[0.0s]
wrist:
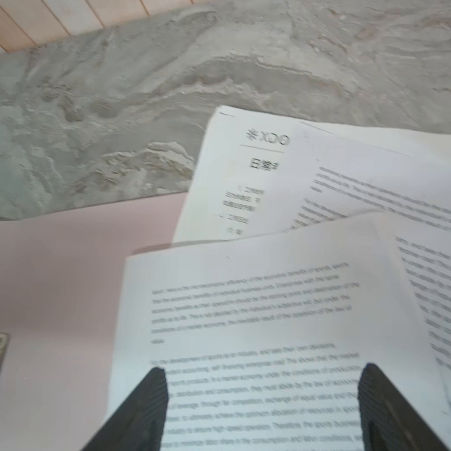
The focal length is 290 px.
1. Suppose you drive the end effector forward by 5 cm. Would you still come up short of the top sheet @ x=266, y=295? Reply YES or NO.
YES
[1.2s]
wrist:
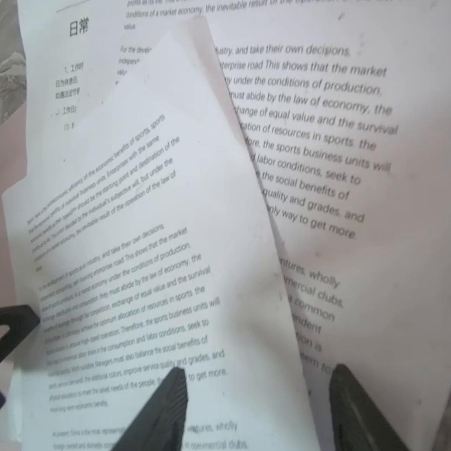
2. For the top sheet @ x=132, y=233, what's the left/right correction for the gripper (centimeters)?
left by 6
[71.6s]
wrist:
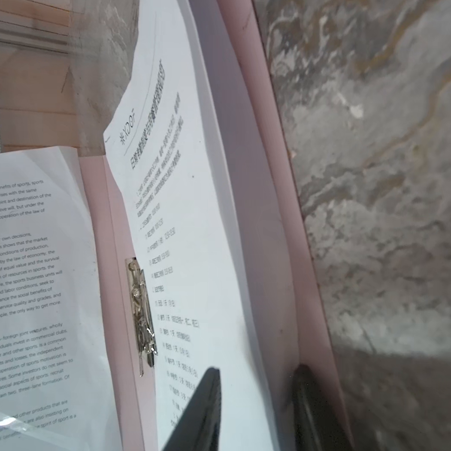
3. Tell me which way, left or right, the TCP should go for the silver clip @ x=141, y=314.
left
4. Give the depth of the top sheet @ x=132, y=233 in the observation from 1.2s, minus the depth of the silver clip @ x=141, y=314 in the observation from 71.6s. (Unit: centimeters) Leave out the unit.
-9
